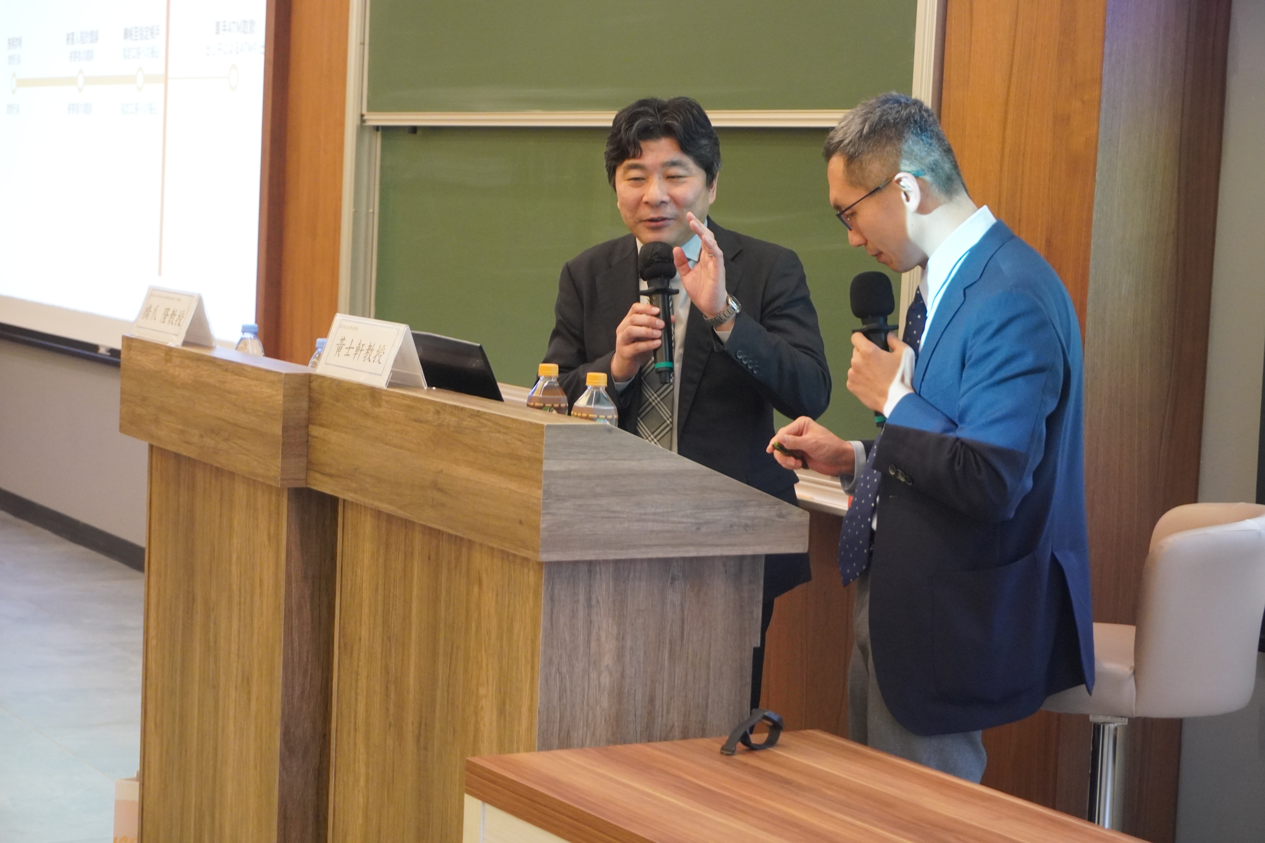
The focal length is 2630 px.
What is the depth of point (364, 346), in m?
4.514
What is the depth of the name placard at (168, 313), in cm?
530.5
